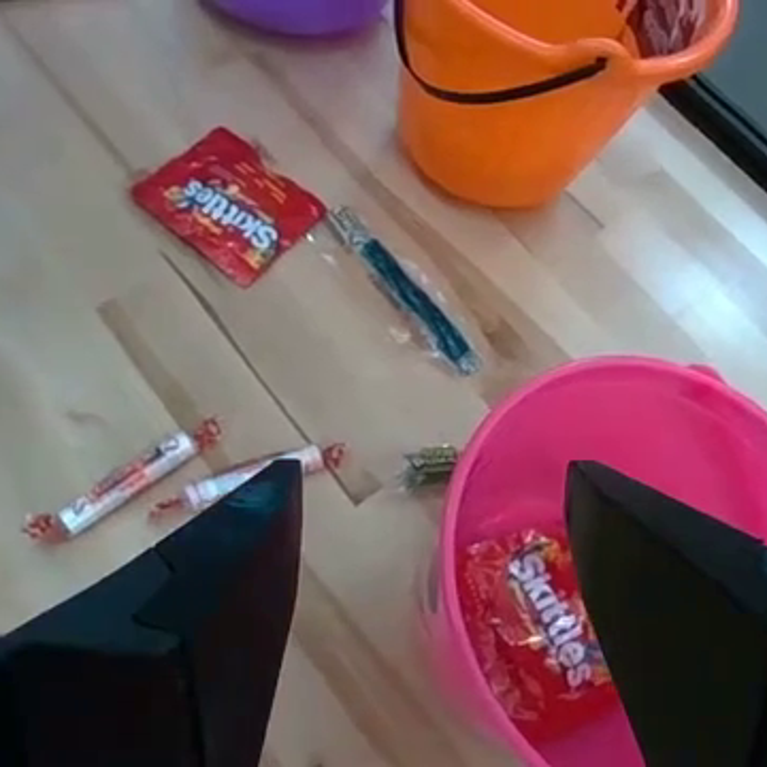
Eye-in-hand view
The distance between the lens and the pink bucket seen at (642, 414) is 26cm.
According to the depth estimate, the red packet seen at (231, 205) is 38cm from the camera.
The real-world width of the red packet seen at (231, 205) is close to 8cm.
